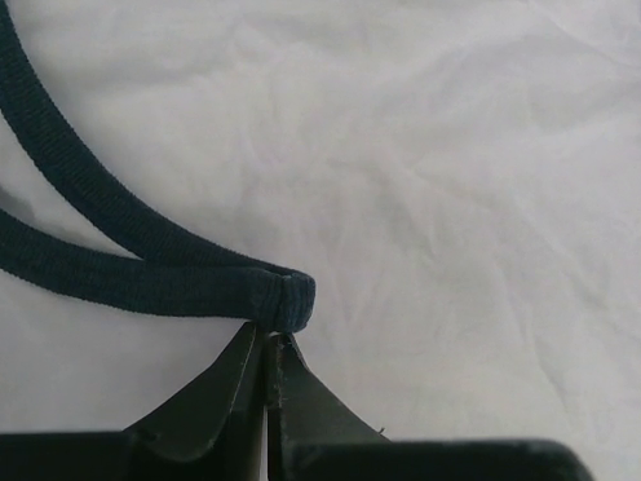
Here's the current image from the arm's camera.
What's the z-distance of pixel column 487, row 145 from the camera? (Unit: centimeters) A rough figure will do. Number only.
21

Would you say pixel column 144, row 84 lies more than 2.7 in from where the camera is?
Yes.

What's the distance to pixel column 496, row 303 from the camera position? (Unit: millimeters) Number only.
215

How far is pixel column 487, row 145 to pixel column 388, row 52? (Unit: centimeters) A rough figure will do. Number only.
6

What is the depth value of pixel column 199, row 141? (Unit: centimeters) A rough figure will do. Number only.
17

